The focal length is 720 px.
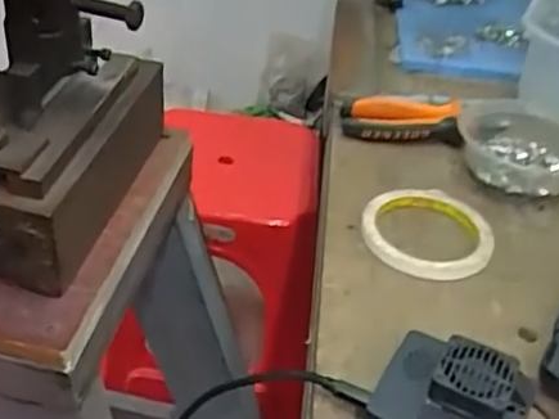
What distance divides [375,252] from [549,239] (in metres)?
0.142

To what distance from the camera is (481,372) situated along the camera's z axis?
0.394 m

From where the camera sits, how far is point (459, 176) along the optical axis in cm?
61.7

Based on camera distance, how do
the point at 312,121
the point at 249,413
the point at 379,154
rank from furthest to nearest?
1. the point at 312,121
2. the point at 249,413
3. the point at 379,154

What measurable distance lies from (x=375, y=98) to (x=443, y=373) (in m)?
0.345

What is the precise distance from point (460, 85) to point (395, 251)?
296 millimetres

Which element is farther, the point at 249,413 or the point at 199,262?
the point at 249,413

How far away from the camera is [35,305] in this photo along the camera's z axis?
20.30 inches

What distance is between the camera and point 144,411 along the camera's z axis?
1.038 m

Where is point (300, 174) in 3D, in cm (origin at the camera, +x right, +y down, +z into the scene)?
(3.1, -5.3, 109.0)

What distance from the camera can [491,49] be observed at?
0.815m

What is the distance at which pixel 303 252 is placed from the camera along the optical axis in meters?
0.973

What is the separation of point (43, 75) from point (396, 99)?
12.99 inches

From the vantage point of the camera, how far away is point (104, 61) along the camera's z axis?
21.40 inches

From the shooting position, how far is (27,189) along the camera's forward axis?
47.6cm

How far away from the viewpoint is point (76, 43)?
1.665 feet

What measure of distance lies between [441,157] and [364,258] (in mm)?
162

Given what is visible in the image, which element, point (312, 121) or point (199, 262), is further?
point (312, 121)

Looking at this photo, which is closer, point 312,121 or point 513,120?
point 513,120

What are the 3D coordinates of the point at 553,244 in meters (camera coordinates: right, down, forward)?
(0.208, 0.027, 0.556)

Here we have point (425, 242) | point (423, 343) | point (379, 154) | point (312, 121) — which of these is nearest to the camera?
point (423, 343)

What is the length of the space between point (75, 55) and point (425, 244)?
289 mm

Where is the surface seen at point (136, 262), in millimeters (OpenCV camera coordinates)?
(-122, 46, 614)
